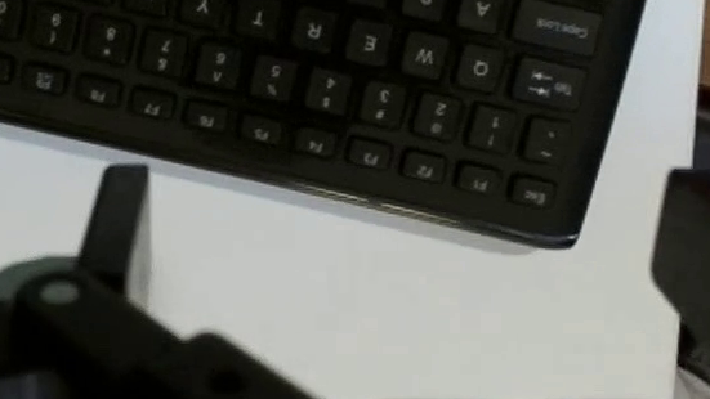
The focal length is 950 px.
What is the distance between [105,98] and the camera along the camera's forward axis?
30.7cm

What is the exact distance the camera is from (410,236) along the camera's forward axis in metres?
0.349

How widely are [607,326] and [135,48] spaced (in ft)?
0.648

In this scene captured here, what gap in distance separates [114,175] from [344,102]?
0.574 feet

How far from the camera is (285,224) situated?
343mm

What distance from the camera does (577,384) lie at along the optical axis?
372 mm

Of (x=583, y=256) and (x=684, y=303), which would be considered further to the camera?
(x=583, y=256)

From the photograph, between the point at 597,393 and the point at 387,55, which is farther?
the point at 597,393

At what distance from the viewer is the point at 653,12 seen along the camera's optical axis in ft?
1.113

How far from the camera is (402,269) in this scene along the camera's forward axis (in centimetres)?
35.2

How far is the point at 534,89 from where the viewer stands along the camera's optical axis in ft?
1.054

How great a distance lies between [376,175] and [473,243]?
51mm

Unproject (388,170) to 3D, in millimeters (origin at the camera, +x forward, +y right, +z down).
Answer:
(323, 11, -10)

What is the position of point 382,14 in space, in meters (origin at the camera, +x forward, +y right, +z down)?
(0.314, 0.009, -0.061)

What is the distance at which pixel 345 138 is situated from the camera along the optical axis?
321 millimetres

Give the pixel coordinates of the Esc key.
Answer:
(532, 192)

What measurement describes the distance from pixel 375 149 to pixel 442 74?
3.4cm

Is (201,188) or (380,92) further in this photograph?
(201,188)
